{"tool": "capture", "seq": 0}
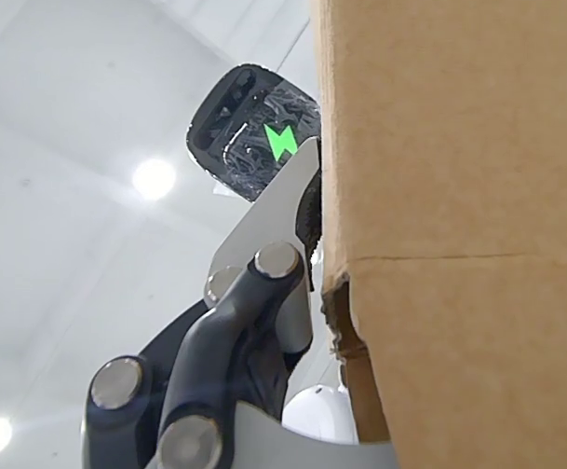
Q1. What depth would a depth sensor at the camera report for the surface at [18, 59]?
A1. 3.00 m.

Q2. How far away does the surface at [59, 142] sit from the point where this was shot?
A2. 3.28 m.

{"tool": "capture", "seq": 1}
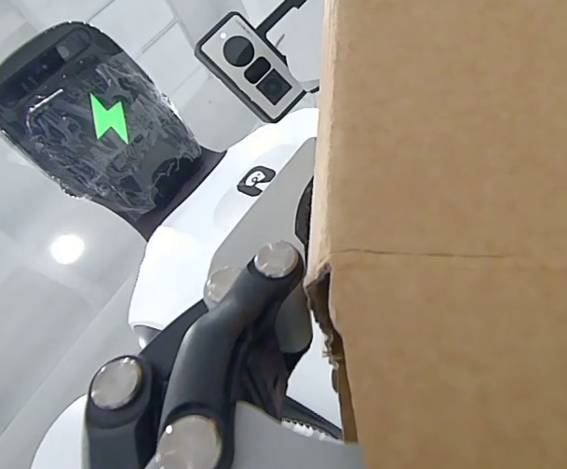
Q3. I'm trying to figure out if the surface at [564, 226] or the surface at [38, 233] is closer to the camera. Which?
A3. The surface at [564, 226].

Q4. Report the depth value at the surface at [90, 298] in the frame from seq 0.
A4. 3.76 m.

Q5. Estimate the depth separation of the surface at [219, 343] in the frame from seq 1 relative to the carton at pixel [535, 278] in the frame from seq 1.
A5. 0.02 m.

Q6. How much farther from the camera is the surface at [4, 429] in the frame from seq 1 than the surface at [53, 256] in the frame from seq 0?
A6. 0.94 m.

